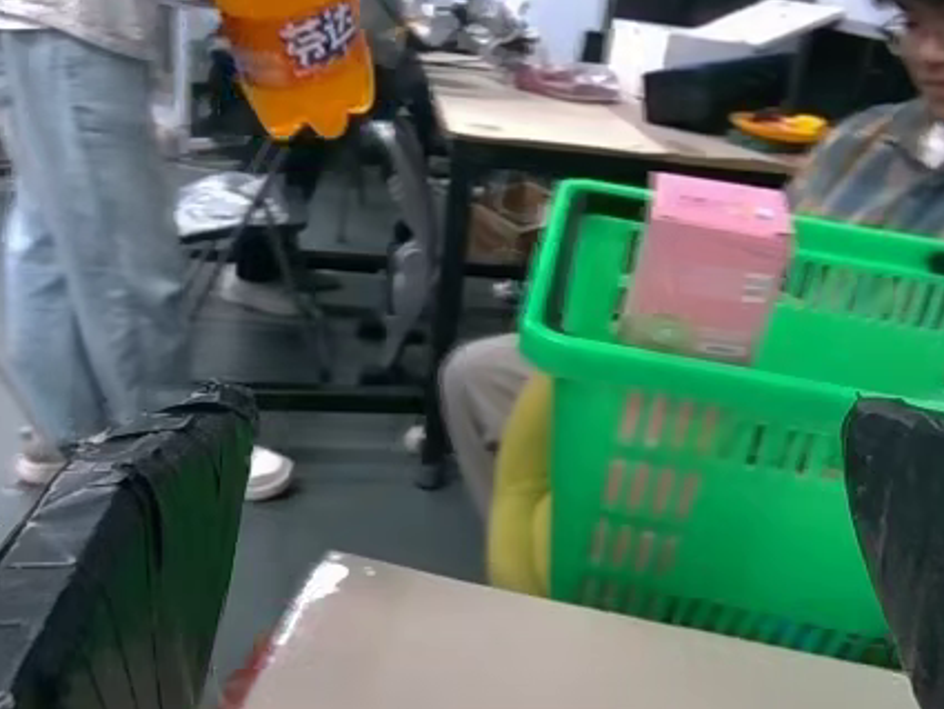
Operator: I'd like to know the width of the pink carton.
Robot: 7.5 cm.
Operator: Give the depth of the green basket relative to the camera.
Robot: 50.3 cm.
